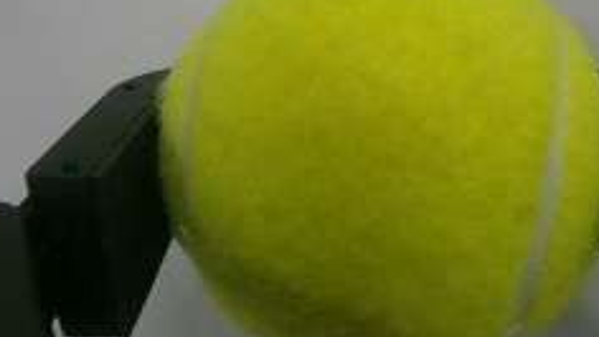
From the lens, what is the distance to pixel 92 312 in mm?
77

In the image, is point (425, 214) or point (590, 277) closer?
point (425, 214)

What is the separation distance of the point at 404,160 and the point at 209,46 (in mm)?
32

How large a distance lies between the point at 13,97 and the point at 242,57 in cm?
9.0

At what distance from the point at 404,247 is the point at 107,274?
0.125 feet

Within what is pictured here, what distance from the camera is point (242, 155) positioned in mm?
71

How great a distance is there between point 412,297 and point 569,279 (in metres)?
0.02

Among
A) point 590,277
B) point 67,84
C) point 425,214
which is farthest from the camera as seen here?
point 67,84

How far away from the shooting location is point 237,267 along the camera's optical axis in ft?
0.24

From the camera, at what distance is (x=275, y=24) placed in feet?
0.23

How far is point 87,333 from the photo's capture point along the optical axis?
0.259ft

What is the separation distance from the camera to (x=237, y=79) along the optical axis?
7.2 centimetres

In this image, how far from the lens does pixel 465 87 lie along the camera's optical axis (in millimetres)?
64

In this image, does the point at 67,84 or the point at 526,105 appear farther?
the point at 67,84

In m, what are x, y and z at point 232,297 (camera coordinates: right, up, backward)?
(-0.009, -0.018, -0.079)

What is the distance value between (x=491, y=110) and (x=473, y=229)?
0.01m

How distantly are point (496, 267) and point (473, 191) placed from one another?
0.033ft

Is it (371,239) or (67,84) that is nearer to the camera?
(371,239)

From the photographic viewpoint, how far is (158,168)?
0.282ft

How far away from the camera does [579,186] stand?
0.07 metres

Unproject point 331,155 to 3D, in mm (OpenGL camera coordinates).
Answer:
(4, 2, -66)

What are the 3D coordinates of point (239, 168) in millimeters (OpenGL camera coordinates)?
(-7, 0, -71)

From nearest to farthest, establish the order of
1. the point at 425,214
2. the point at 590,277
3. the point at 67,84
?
the point at 425,214
the point at 590,277
the point at 67,84
